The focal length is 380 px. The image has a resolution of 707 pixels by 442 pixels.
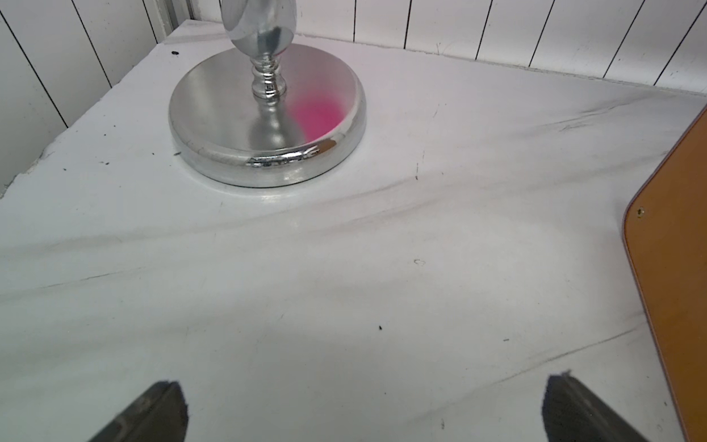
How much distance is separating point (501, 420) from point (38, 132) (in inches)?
14.13

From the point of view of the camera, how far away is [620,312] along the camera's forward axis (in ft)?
0.691

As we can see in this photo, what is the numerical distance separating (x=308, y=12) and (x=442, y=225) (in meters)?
0.271

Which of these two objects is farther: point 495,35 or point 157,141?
point 495,35

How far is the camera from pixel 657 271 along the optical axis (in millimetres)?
211

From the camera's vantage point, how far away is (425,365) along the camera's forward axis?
18.9cm

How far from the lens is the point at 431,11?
0.360 m

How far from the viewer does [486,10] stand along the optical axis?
1.153 feet

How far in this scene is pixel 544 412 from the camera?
104 millimetres

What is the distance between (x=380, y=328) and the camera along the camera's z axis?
0.198 metres

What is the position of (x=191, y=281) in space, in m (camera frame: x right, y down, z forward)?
(-0.086, 0.029, 0.206)

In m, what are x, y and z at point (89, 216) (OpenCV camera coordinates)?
(-0.157, -0.003, 0.226)

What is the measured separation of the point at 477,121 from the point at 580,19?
0.525 ft

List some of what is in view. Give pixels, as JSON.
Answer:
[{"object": "chrome wire stand", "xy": [267, 130]}]

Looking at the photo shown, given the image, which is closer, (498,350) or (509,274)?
(498,350)

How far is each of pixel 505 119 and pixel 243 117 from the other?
20.5 centimetres

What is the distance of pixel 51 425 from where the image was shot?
0.164 meters

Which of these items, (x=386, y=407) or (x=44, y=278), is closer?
(x=386, y=407)
